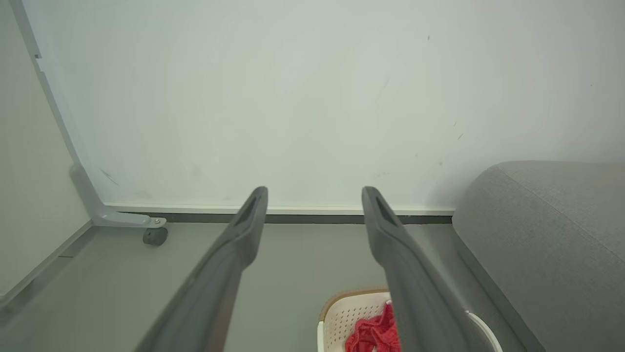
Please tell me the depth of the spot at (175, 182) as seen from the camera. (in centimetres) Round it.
The distance between the lens and the spot at (175, 182) is 70 cm.
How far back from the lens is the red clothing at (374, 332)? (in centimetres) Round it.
Seen from the camera, the red clothing at (374, 332) lies at a depth of 47 cm.
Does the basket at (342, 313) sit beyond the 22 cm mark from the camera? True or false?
true
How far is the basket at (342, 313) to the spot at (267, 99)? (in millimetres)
A string stretched from the basket at (342, 313) to the spot at (267, 99) would measure 532 mm.
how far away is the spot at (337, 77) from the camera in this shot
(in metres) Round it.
The spot at (337, 77) has a depth from the camera of 0.59 m.
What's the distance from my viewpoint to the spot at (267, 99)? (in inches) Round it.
The spot at (267, 99) has a depth from the camera of 24 in.
